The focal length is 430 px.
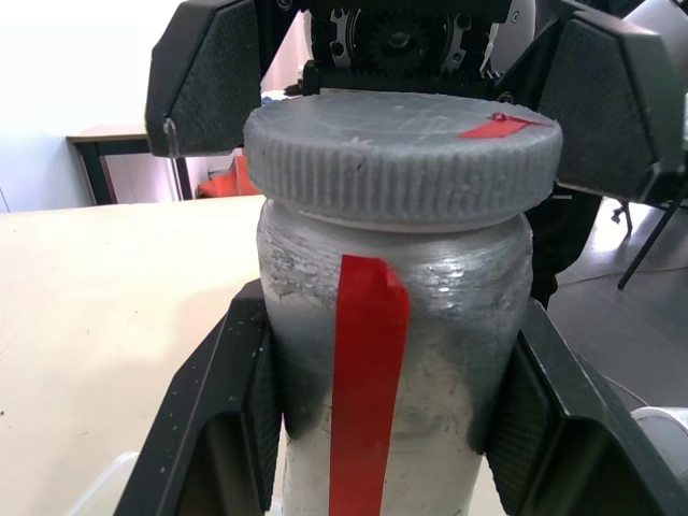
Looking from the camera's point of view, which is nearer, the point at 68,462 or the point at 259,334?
the point at 259,334

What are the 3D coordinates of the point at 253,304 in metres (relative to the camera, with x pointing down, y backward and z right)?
(0.008, -0.076, -0.016)

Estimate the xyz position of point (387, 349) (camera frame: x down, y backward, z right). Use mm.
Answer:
(13, -61, 6)

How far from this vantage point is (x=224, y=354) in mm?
67

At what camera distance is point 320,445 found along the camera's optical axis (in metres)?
0.07

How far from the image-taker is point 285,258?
63 millimetres

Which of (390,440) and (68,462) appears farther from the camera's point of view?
(68,462)

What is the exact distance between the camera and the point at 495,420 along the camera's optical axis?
7.6cm

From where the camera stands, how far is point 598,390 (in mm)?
60

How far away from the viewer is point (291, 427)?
7.9 cm

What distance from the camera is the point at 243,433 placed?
6.0 centimetres

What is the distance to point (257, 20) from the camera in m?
0.09

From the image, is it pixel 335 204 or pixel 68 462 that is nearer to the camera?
pixel 335 204

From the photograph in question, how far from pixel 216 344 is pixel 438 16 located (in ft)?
0.33

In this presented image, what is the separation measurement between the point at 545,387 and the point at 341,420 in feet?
0.10

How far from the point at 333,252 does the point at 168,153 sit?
0.03 meters

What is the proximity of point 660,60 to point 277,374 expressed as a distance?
8.0 cm

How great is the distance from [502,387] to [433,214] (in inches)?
1.47

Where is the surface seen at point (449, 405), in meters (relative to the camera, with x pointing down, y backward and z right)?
(0.023, -0.067, 0.017)

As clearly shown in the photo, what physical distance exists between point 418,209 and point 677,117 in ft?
0.14

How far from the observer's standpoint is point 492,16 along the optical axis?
110mm
